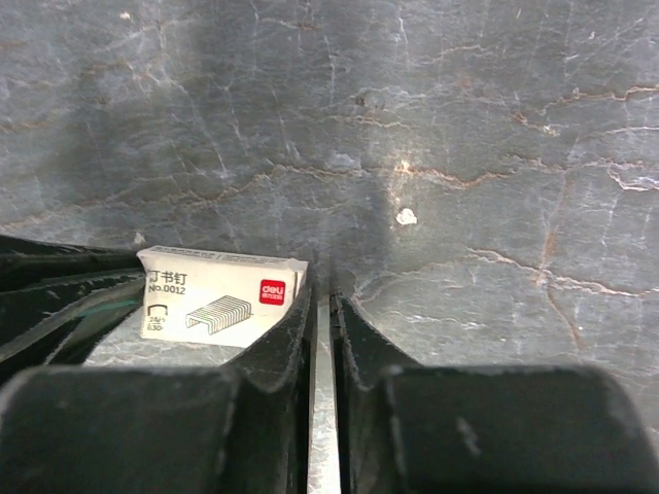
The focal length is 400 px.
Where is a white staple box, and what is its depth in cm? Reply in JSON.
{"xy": [207, 297], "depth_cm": 13.9}
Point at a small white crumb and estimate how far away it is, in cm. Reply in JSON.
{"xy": [406, 216], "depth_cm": 14.4}
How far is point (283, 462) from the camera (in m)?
0.061
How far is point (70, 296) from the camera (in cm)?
10.4
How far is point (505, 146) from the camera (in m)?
0.136
